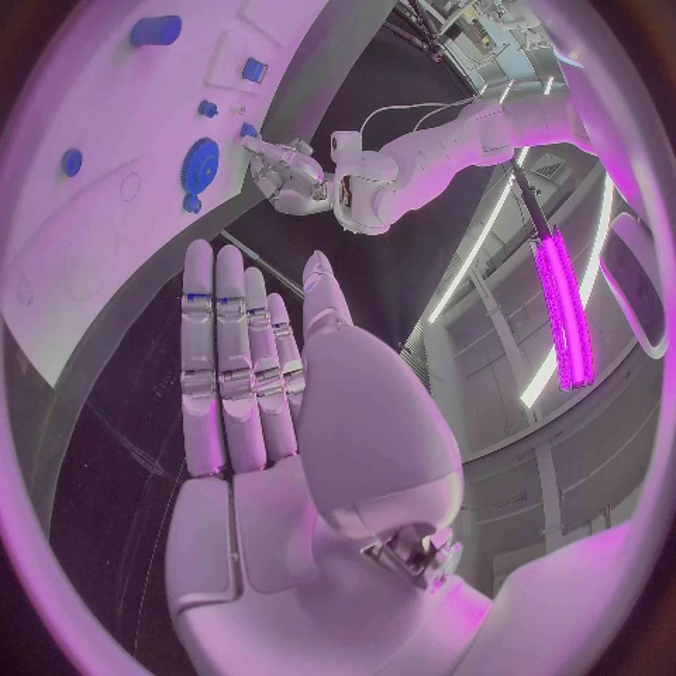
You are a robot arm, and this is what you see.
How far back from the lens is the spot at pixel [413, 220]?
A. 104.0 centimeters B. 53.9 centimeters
A
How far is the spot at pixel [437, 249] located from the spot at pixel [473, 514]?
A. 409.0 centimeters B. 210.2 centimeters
B
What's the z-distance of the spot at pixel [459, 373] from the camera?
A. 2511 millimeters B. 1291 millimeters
A
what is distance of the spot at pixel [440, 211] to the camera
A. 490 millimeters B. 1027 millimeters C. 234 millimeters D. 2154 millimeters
B
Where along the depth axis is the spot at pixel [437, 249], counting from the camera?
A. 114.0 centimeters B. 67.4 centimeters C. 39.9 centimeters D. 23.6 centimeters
A
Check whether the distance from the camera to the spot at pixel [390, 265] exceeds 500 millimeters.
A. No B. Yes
B
